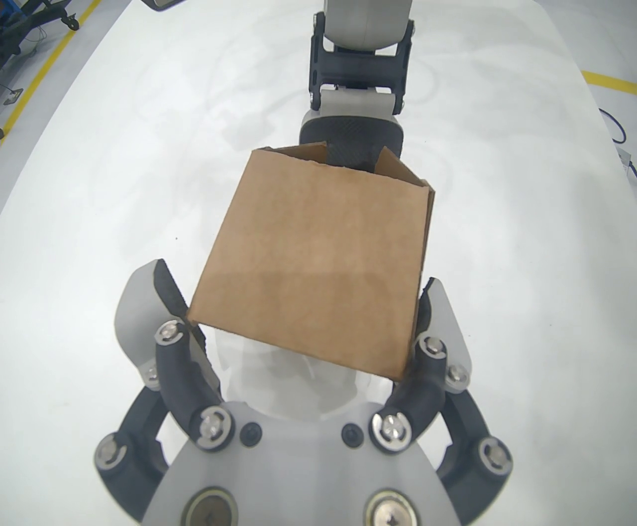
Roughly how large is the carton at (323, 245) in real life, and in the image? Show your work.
True size ≈ 8.3 cm
Opposite edges: (225, 216), (421, 274)
Size in pixels = sqrt((421 - 225)^2 + (274 - 216)^2) = 204 px
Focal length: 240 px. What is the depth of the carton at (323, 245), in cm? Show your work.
Distance from the camera = focal length * true size / size in pixels = 240 * 8.3 / 204 = 9.8 cm
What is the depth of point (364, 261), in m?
0.090
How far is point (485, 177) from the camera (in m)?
0.193
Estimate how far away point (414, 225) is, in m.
0.097
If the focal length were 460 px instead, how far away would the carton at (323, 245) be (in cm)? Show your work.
Distance from the camera = focal length * true size / size in pixels = 460 * 8.3 / 204 = 18.7 cm
